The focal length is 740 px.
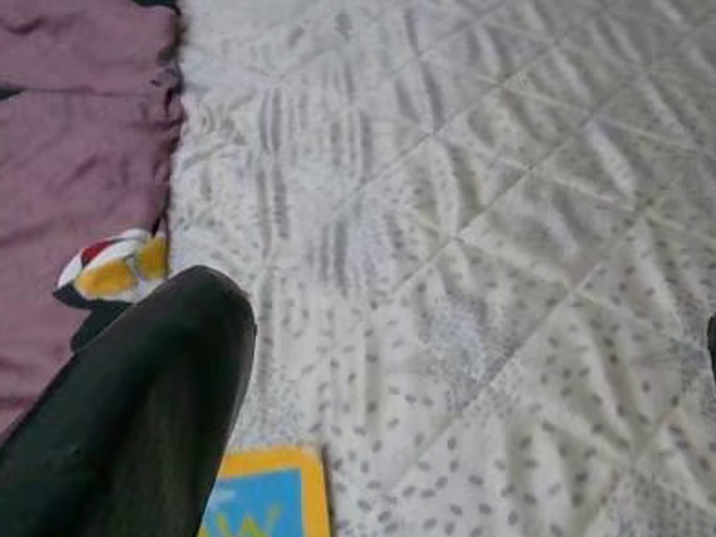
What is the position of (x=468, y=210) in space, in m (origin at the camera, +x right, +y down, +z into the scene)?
(0.086, -0.044, 0.565)

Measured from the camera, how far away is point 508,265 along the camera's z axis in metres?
0.518

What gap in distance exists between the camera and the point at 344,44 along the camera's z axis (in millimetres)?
773

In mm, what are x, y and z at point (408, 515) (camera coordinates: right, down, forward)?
(28, 135, 400)

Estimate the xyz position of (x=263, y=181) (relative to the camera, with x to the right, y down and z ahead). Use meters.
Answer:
(-0.077, -0.072, 0.625)

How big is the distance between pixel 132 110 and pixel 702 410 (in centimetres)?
54.4

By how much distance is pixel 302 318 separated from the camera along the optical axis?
0.511m

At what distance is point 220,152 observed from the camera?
66.4cm

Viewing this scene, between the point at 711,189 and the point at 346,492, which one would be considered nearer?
the point at 346,492

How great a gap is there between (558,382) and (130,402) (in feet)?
1.331

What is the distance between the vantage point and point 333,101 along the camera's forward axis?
0.696 m

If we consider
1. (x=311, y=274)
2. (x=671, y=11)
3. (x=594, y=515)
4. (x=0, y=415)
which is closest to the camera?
(x=594, y=515)

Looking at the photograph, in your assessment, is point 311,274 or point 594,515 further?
point 311,274

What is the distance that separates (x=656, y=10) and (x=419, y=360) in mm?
518

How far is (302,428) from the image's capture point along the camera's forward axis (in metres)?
0.449

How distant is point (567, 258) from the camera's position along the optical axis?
0.515 meters

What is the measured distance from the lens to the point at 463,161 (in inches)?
23.98

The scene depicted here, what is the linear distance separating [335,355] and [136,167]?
271mm

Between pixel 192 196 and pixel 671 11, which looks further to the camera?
pixel 671 11

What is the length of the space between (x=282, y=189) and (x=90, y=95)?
238mm

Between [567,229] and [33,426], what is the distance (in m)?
0.506

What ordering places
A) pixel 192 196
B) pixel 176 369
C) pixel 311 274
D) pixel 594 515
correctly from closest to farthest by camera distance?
pixel 176 369, pixel 594 515, pixel 311 274, pixel 192 196

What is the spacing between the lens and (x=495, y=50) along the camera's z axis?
0.729 meters
